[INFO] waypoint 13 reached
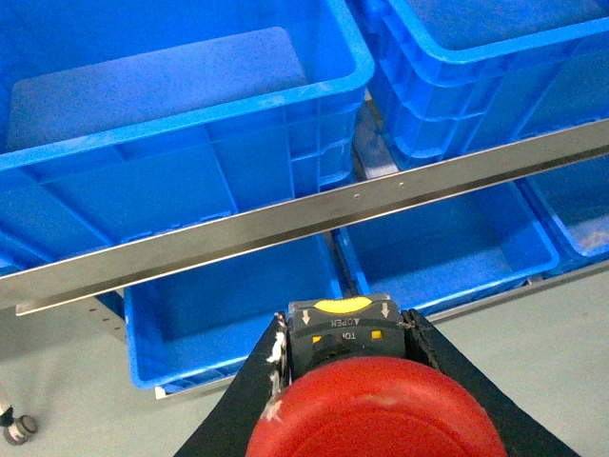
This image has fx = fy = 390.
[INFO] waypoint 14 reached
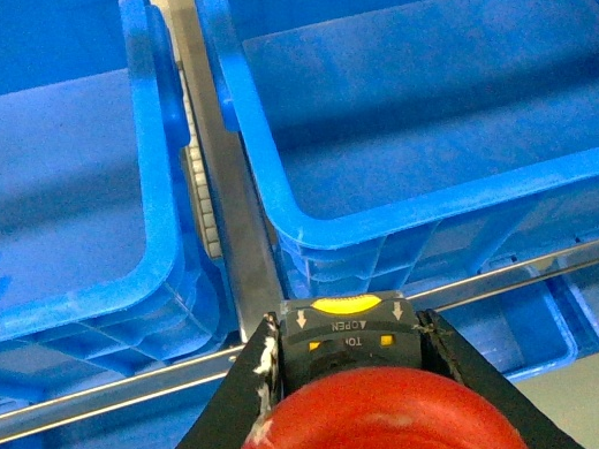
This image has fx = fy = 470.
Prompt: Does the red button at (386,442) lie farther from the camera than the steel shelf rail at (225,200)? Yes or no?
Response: No

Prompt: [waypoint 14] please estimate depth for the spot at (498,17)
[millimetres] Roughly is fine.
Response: 494 mm

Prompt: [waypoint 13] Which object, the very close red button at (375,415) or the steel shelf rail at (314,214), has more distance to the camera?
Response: The steel shelf rail

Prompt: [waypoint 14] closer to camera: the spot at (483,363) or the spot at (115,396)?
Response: The spot at (483,363)

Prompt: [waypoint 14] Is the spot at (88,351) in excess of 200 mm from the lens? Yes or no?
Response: Yes

